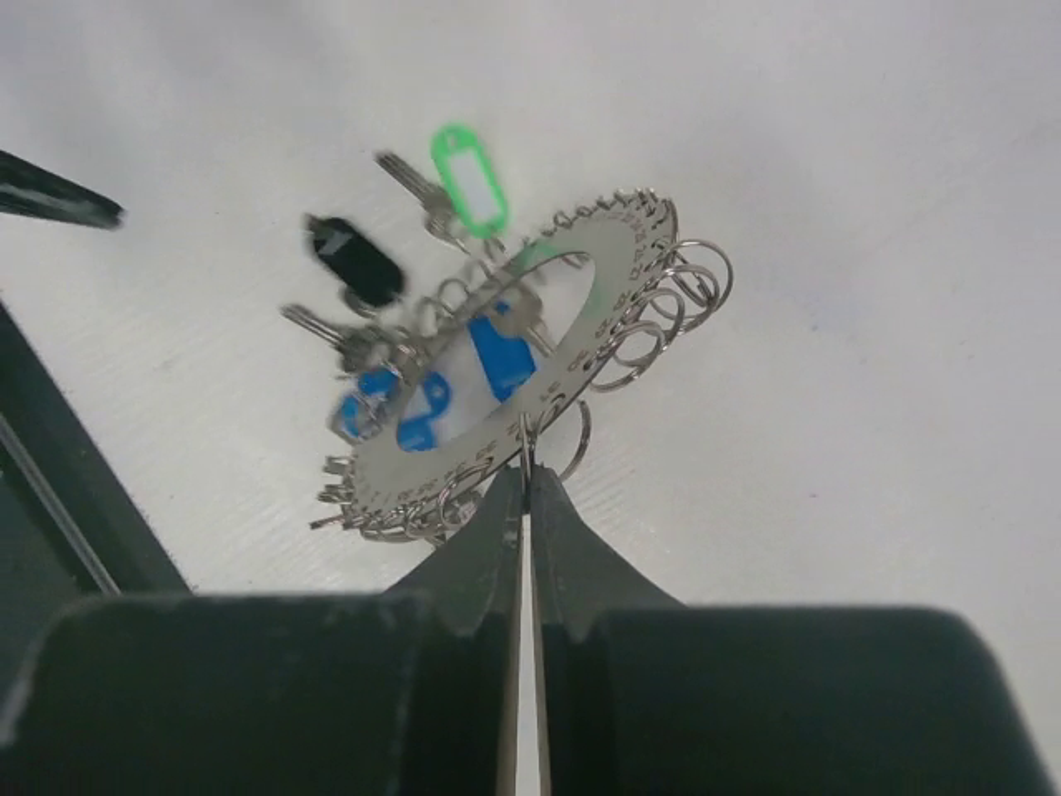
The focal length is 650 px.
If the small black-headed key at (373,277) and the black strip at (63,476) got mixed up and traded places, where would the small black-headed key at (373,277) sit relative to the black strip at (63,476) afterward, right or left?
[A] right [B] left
B

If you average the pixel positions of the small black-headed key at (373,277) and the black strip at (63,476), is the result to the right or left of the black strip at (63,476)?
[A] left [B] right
B

